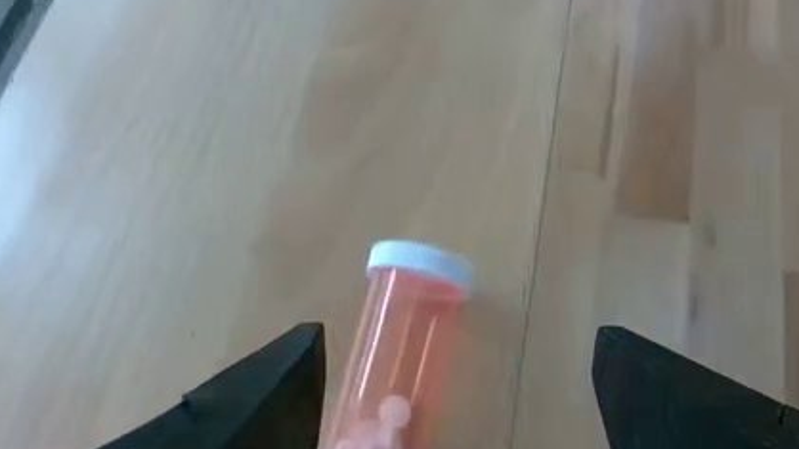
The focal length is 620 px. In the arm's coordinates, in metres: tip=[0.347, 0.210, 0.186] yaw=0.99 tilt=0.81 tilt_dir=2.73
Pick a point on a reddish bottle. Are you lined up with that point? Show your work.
Reddish bottle: pixel (394, 384)
Where the gripper would land, going straight down: (491, 411)
Gap right in the picture: about -0.024 m
Gap up in the picture: about 0.007 m
Picture right, in the arm's axes = (cos(yaw), sin(yaw)) = (cos(0.99), sin(0.99)) = (0.549, 0.836)
Picture up, in the arm's axes = (-sin(yaw), cos(yaw)) = (-0.836, 0.549)
Move = gap right * picture right + gap up * picture up = -0.024 * (0.549, 0.836) + 0.007 * (-0.836, 0.549) = (-0.019, -0.016) m
Goal = tip + move = (0.347, 0.210) + (-0.019, -0.016) = (0.328, 0.194) m
Distance to move = sqrt((-0.019)^2 + (-0.016)^2) = 0.025 m
Lined up (within 0.02 m)? 0.025 >= 0.02, so no
